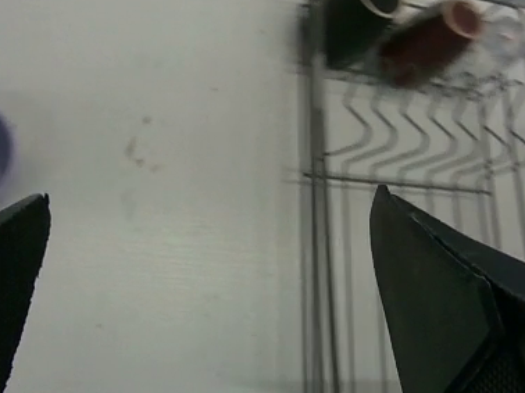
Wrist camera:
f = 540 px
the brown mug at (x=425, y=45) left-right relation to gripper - right
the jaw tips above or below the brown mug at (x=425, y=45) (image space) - below
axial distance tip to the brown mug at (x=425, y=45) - 12.1 in
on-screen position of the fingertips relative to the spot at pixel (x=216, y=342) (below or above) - above
